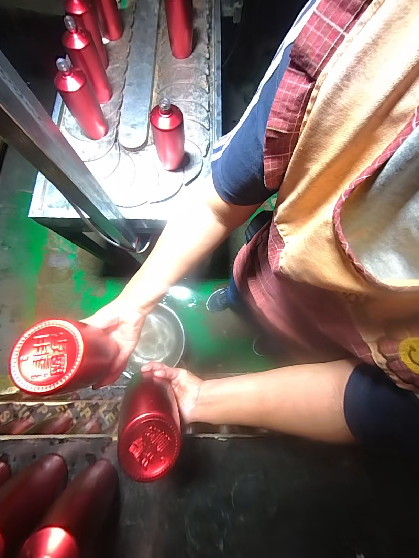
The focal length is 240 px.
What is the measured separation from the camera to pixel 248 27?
1131mm

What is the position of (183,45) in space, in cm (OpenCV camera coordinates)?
(-9.3, -83.3, 74.3)

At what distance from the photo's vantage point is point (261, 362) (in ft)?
3.991

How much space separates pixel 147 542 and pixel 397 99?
2.318 feet

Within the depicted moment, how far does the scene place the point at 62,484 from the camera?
45.5 centimetres

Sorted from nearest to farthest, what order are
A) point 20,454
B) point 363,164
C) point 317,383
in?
point 363,164, point 317,383, point 20,454

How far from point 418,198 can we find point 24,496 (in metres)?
0.635

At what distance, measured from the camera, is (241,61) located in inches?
51.52

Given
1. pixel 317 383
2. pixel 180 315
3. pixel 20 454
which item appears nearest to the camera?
pixel 317 383

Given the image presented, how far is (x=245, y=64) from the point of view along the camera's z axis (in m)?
1.342

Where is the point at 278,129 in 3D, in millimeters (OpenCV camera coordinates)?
(55, -123, 182)

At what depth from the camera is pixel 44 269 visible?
1.244 m

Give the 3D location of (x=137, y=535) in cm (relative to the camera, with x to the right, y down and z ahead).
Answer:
(-13.5, 45.7, 47.2)

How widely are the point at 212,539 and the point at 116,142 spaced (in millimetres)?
964

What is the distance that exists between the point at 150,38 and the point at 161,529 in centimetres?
136.6

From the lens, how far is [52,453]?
48.2 centimetres

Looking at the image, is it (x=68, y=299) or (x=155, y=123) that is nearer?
(x=155, y=123)

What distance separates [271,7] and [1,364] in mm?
2253

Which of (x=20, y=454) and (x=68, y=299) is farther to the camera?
(x=68, y=299)

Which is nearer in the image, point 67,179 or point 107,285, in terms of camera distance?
point 67,179

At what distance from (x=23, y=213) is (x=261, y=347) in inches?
60.16

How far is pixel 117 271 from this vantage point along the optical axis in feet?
3.899

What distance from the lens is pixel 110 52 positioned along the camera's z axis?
74.1 cm
